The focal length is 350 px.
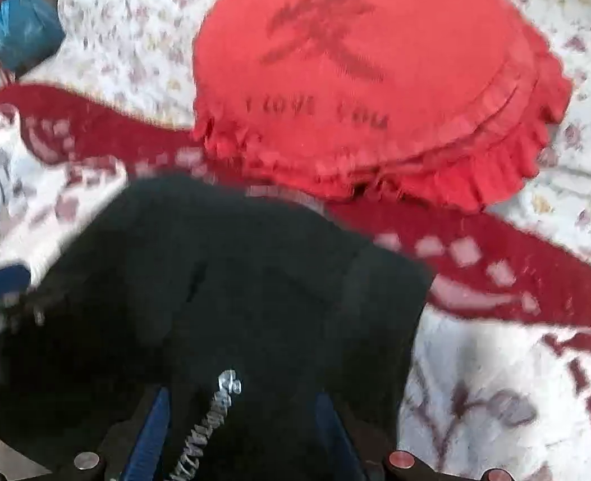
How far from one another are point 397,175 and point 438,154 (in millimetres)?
43

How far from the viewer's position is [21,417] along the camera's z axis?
112 mm

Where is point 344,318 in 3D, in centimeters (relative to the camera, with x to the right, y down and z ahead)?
(2.1, 3.2, 14.3)

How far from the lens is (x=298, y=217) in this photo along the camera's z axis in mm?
168

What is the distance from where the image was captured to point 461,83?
10.00 inches

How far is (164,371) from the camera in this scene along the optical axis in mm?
135

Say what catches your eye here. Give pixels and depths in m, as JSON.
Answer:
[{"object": "pants", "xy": [224, 312], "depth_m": 0.146}, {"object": "white lettering", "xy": [196, 447], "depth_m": 0.115}]

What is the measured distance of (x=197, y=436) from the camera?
11.7 centimetres

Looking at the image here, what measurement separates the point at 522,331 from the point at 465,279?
2.05 inches

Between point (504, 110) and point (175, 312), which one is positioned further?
point (504, 110)

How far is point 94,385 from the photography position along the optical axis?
129 millimetres

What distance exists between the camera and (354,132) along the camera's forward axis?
0.282m

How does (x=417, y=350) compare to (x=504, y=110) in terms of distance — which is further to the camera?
(x=504, y=110)

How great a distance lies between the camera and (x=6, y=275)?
152 mm

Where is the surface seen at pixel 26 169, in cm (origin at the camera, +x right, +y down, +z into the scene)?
(-36.2, -11.9, 37.0)

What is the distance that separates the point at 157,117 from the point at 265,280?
413 mm

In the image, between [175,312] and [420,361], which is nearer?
[175,312]

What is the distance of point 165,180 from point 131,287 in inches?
2.75
